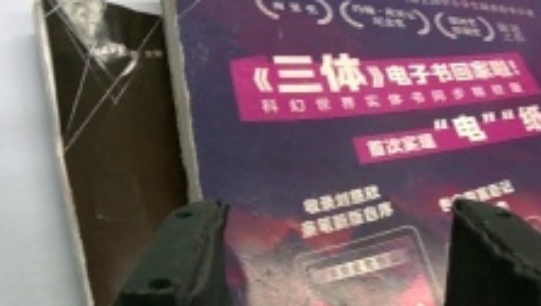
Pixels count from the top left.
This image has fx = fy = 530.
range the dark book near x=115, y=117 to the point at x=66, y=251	4.5 cm.
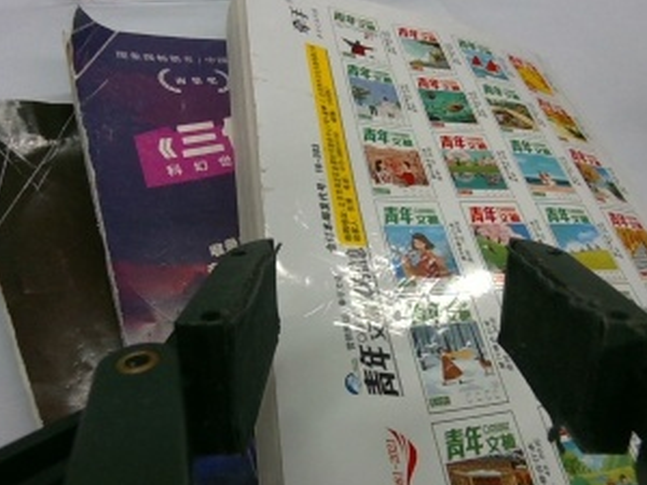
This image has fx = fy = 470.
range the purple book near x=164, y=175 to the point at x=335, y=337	9.5 cm.
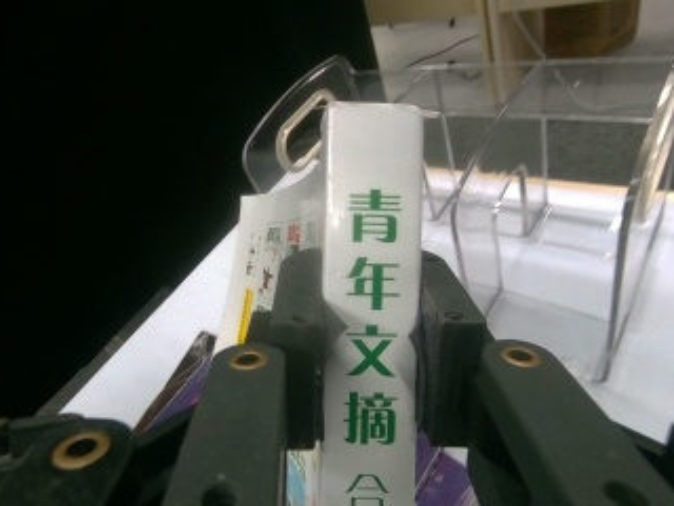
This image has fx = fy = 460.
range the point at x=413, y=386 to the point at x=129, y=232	133.7 cm.
